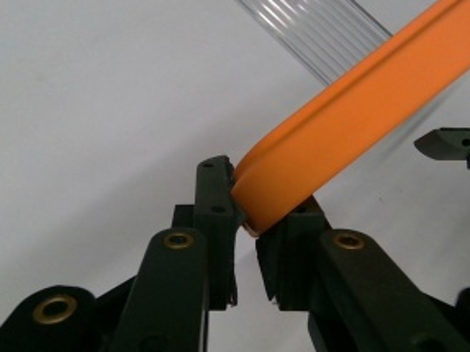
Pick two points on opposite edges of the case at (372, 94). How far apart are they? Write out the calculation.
Real size ~ 1.8 cm
Edge pixels: (352, 68), (396, 125)
Size in the image = sqrt((396 - 352)**2 + (125 - 68)**2) = 72 px
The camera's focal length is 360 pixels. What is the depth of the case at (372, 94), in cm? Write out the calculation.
Distance from the camera = focal length * real size / size in the image = 360 * 1.8 / 72 = 9.0 cm
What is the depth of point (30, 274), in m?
0.213
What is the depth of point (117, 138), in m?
0.256
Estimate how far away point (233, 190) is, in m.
0.096
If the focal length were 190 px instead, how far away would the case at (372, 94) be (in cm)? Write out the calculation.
Distance from the camera = focal length * real size / size in the image = 190 * 1.8 / 72 = 4.8 cm
